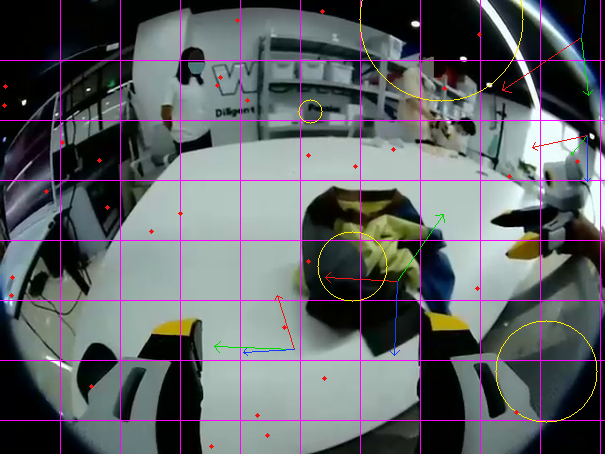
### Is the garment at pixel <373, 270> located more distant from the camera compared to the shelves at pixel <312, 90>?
No.

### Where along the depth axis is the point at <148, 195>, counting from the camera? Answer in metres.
0.474 metres.

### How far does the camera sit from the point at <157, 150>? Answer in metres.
1.659 metres.

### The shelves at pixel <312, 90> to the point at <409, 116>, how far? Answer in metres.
1.644 metres.

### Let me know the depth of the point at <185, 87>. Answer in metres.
1.076 metres.

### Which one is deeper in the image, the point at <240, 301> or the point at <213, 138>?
The point at <213, 138>.

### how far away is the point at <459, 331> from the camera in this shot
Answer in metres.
0.067 metres.

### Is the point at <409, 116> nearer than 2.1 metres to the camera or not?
Yes.

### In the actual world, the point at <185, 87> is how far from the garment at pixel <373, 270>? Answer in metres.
1.756 metres.

